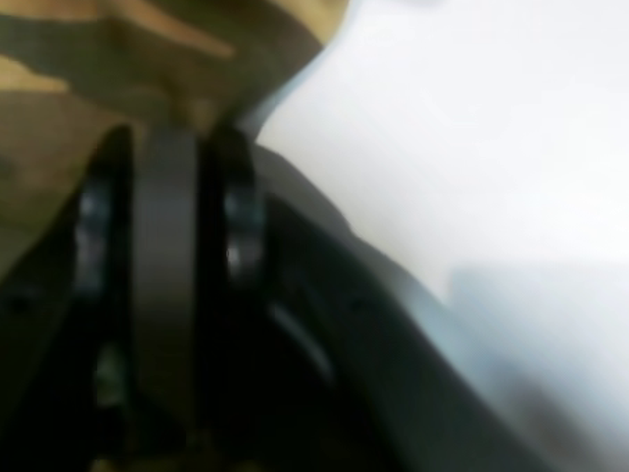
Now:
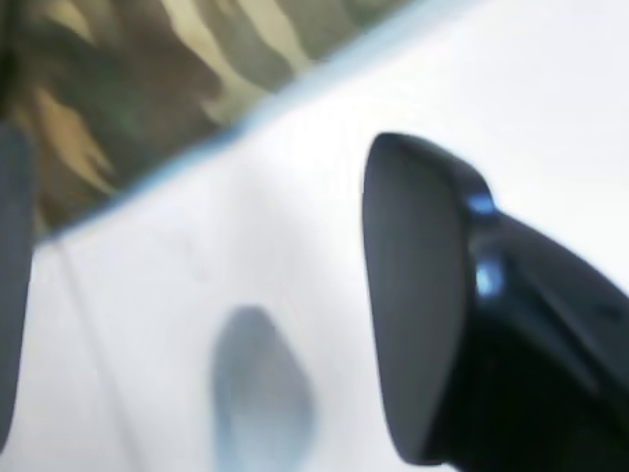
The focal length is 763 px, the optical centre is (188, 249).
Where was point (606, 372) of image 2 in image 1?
on the gripper
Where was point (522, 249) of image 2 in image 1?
on the gripper
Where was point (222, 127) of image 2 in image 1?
out of view
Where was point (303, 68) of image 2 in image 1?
out of view
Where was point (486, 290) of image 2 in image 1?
on the gripper
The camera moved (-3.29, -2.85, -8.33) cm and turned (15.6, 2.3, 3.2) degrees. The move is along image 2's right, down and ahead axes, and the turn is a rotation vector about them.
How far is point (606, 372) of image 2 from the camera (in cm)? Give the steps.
Match in image 1: it moves with the camera, so can't triangulate
Depth by eye ≈ 6.7 cm
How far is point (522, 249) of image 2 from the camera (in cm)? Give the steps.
Match in image 1: it moves with the camera, so can't triangulate
Depth by eye ≈ 8.3 cm
